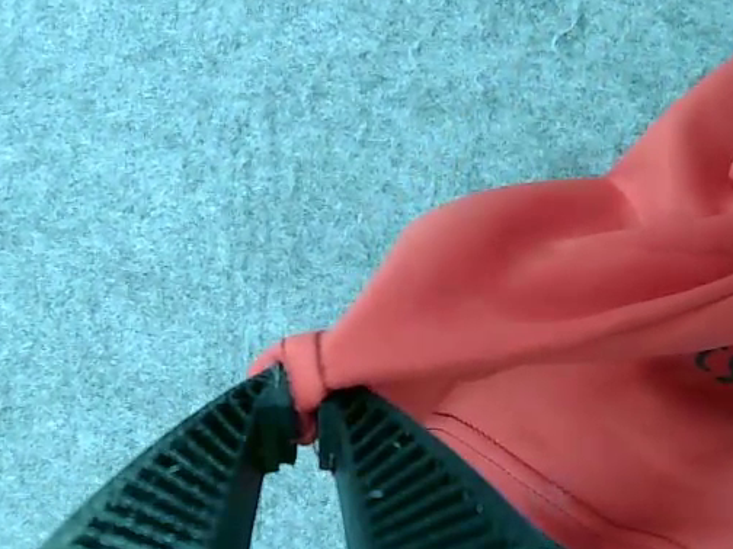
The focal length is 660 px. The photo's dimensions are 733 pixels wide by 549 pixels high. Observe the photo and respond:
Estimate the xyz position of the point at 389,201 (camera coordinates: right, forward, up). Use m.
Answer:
(0.009, 0.262, 0.029)

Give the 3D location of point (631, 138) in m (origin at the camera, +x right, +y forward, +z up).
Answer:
(0.096, 0.249, 0.050)

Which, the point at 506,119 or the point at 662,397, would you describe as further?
the point at 506,119

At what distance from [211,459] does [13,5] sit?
0.955ft

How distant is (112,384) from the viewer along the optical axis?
277 millimetres

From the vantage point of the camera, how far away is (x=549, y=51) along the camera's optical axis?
0.260 meters

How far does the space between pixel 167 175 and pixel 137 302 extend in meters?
0.057

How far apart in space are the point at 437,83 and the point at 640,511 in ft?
0.552

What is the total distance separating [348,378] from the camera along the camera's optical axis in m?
0.129

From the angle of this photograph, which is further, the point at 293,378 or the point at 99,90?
the point at 99,90

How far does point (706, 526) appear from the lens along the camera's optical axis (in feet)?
0.598

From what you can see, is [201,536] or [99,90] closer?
[201,536]

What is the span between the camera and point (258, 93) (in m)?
0.277

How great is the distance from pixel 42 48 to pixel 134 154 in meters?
0.071

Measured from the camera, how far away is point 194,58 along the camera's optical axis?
0.284 meters

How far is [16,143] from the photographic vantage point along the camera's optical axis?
0.294 meters

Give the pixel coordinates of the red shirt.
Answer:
[578, 330]

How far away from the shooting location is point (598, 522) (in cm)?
18.3
